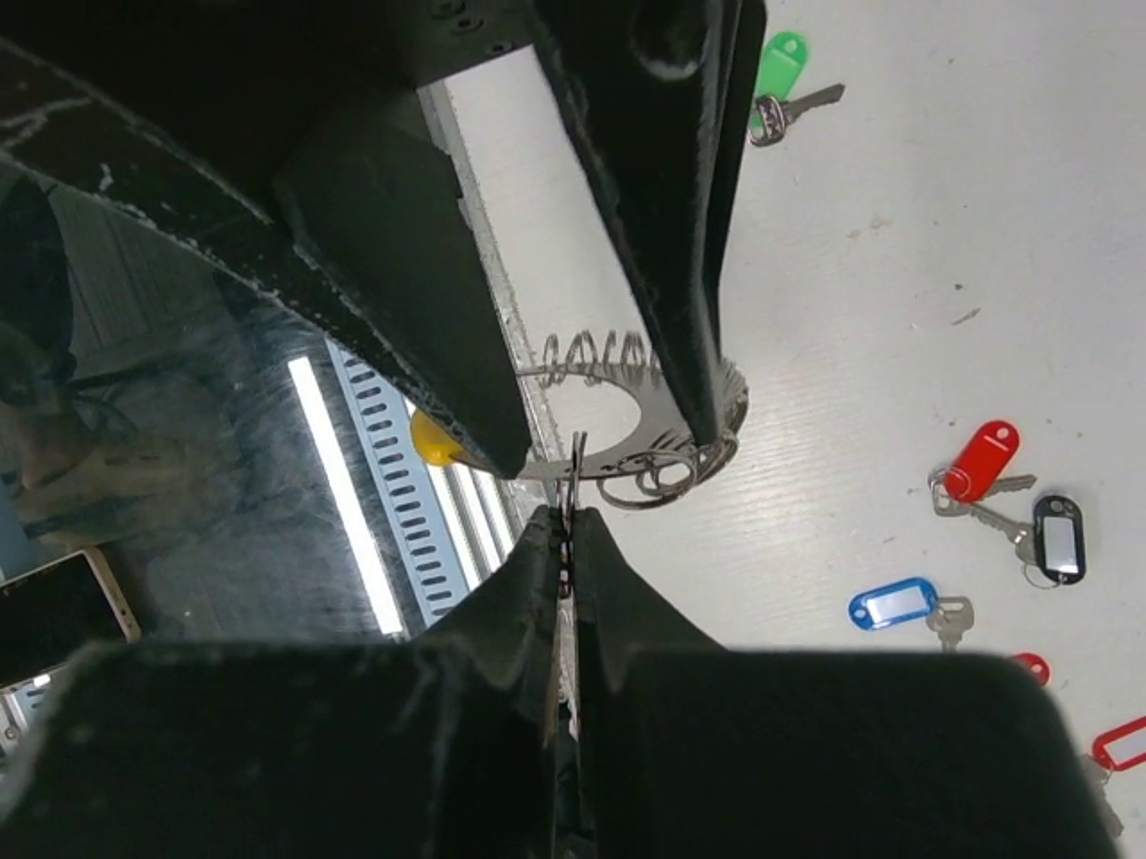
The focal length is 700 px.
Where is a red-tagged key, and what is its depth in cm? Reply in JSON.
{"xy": [985, 457], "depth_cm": 37.1}
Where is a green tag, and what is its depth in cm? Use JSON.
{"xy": [785, 54], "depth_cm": 35.5}
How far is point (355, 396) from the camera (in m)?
0.444
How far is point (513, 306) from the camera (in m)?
0.413
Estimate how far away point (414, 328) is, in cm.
11.1
